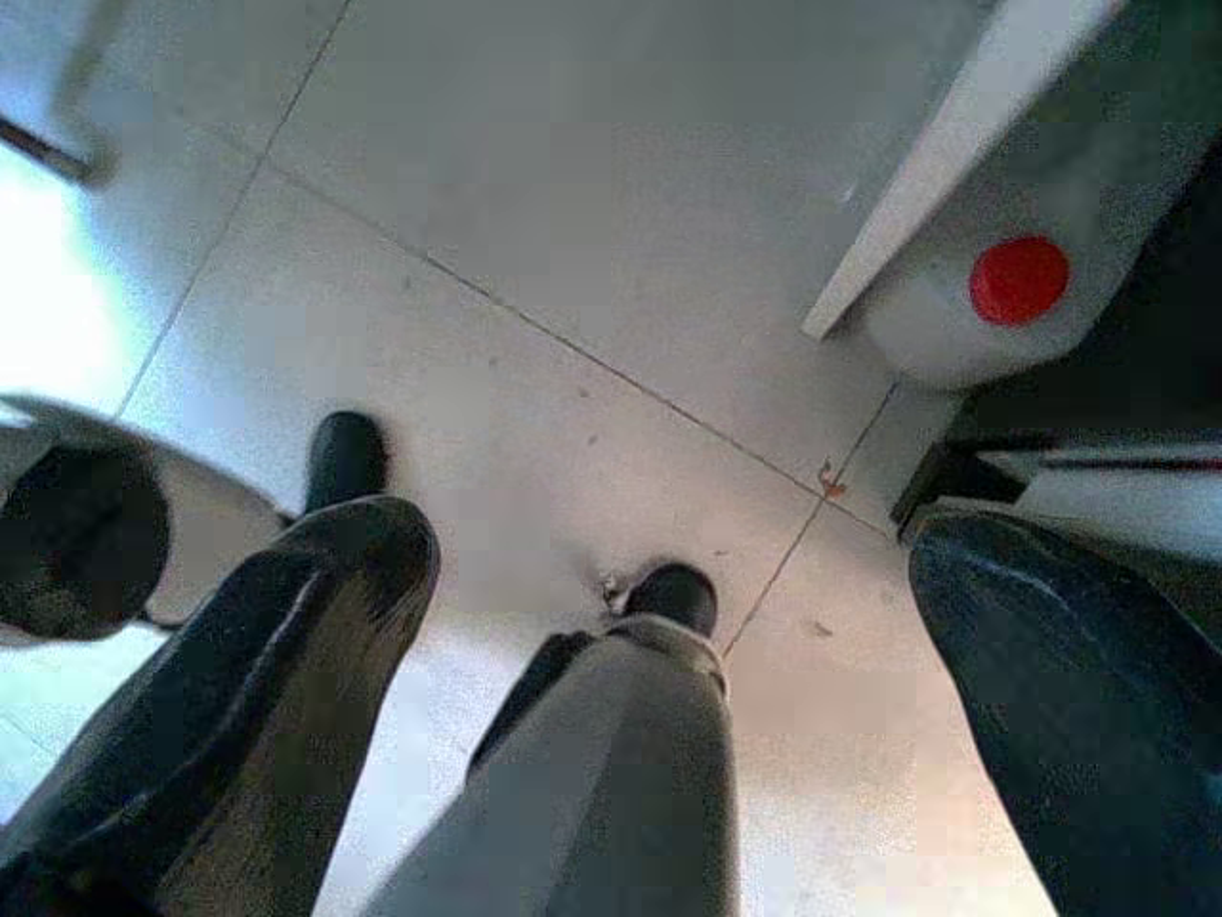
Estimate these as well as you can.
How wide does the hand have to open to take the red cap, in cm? 5.6
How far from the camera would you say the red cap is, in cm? 44.3
